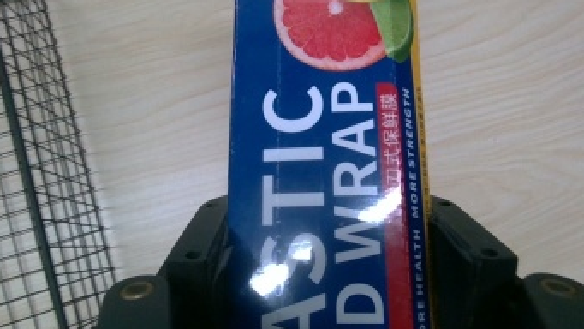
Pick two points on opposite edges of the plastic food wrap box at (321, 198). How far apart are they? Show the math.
True size ≈ 4.6 cm
Opposite edges: (228, 198), (427, 198)
Size in the image = 427 - 228 = 199 px
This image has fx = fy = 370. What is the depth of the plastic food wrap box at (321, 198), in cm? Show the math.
Distance from the camera = focal length · true size / size in the image = 370 · 4.6 / 199 = 8.6 cm
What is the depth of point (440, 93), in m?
0.266
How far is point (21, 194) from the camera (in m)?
0.233
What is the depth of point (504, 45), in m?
0.274
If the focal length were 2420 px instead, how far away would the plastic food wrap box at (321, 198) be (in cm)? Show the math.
Distance from the camera = focal length · true size / size in the image = 2420 · 4.6 / 199 = 55.9 cm
